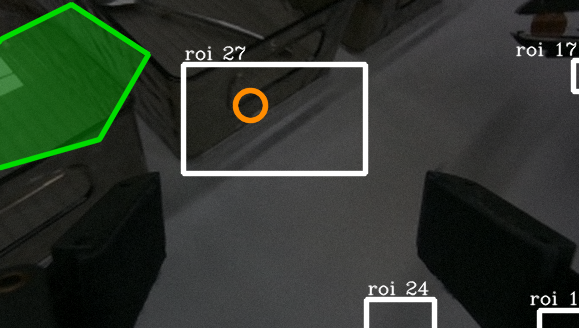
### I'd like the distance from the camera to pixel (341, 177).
approximately 25.8cm

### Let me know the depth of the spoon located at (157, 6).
approximately 31.2cm

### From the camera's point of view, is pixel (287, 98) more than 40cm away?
no

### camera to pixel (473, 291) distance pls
approximately 8.4cm

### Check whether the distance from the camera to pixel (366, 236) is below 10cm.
no

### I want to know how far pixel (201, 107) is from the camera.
approximately 20.6cm

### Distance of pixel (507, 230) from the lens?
approximately 7.4cm

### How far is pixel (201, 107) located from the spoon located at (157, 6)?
approximately 16.1cm

